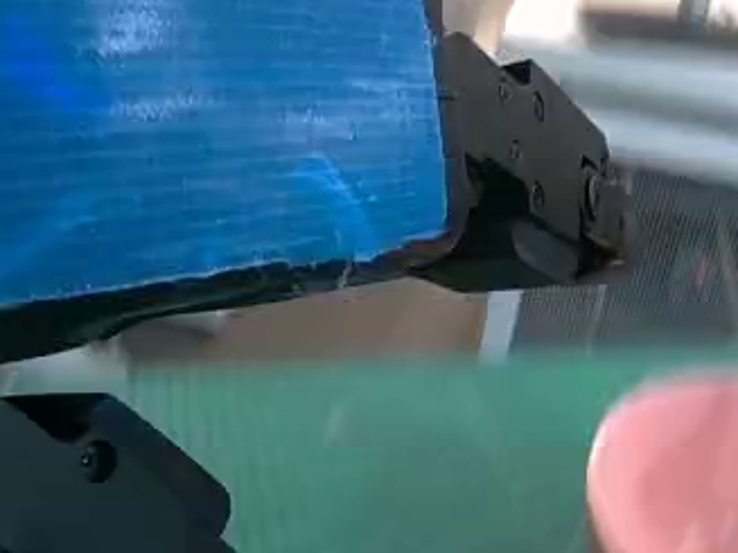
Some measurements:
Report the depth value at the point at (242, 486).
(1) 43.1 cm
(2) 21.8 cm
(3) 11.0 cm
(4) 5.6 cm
(1)
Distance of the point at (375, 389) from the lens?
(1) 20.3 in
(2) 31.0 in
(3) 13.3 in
(1)
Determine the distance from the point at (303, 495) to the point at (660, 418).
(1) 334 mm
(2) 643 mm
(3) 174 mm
(3)
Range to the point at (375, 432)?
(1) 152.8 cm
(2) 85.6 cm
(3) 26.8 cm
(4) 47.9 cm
(4)
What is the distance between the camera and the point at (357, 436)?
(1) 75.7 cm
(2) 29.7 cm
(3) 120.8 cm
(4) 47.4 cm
(4)
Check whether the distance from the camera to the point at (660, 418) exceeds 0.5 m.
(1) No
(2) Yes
(1)
